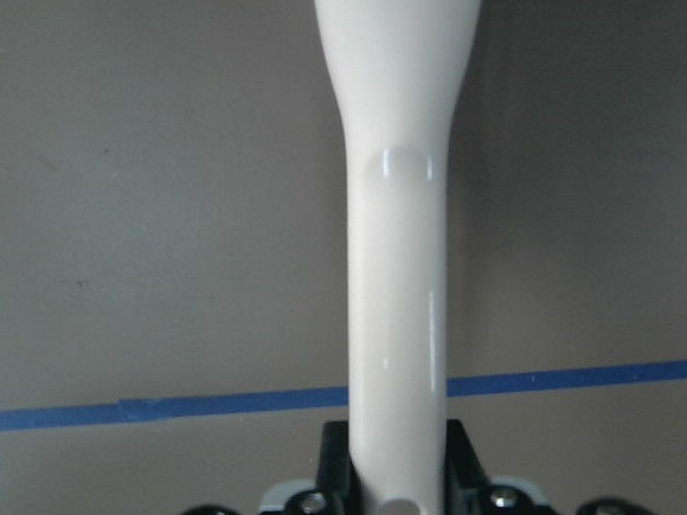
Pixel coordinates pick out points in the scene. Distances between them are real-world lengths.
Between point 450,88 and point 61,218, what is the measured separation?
0.468ft

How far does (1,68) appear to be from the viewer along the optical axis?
17.4cm

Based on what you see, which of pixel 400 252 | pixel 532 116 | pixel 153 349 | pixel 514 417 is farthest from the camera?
pixel 514 417

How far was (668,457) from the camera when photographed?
259 mm

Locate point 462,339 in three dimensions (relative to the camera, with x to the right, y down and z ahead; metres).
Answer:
(0.049, 0.034, 0.226)

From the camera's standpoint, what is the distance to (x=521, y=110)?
0.19m

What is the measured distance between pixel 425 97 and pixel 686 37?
0.12 meters

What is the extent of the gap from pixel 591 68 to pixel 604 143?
0.03 meters

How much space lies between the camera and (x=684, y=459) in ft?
0.85

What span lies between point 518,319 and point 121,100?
0.17 m

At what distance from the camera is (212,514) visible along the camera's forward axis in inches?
4.17

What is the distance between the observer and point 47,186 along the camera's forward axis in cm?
18.9

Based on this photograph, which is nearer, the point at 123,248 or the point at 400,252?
the point at 400,252

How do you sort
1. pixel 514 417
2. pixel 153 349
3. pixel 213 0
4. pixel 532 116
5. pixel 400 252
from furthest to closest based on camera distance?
pixel 514 417, pixel 153 349, pixel 532 116, pixel 213 0, pixel 400 252

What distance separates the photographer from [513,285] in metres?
0.22

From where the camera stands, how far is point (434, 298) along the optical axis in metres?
0.13

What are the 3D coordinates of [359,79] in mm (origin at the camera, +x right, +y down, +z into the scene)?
(4, -42, 130)

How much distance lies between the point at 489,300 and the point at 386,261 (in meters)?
0.10

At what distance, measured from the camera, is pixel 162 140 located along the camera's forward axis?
0.612ft

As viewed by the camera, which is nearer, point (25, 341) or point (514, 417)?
point (25, 341)

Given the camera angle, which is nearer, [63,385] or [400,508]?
[400,508]

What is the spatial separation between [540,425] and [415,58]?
18.6 cm

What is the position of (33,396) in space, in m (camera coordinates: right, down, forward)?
(-0.123, 0.055, 0.220)
